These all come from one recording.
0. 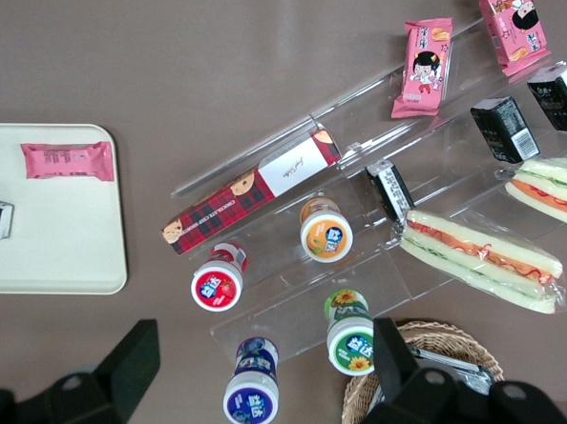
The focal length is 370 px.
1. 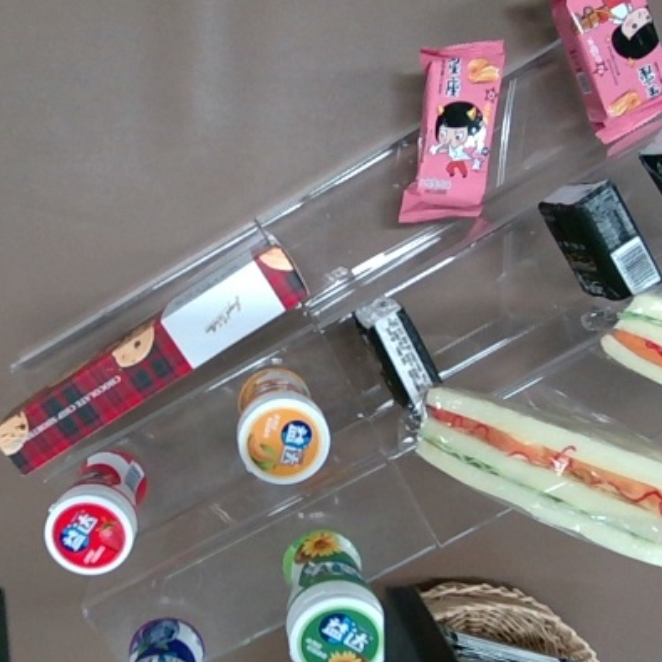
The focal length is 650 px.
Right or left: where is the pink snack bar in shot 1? right
